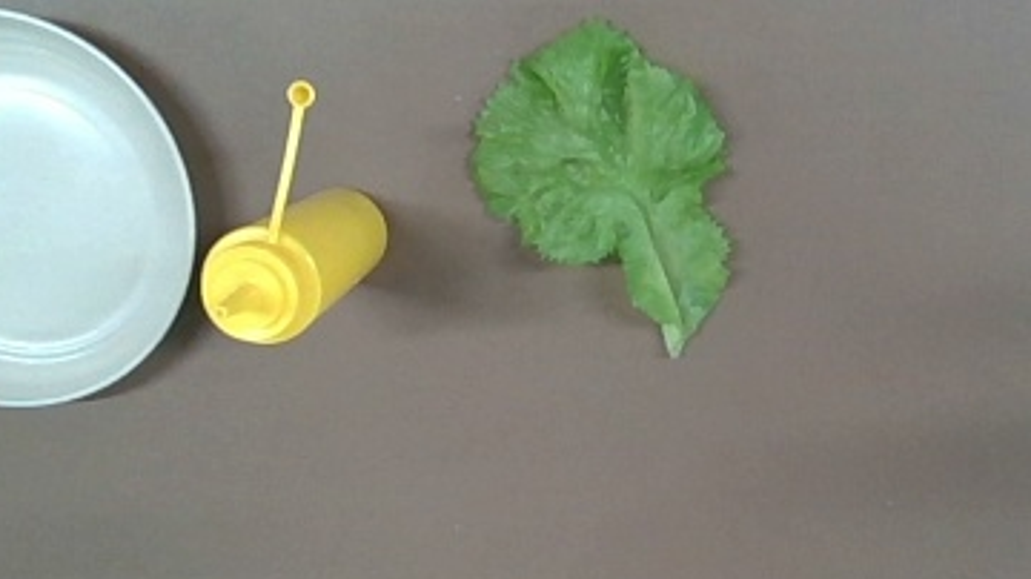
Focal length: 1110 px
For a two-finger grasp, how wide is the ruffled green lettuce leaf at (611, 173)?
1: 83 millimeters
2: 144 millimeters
2
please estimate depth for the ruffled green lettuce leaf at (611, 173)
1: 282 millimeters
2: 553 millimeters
2
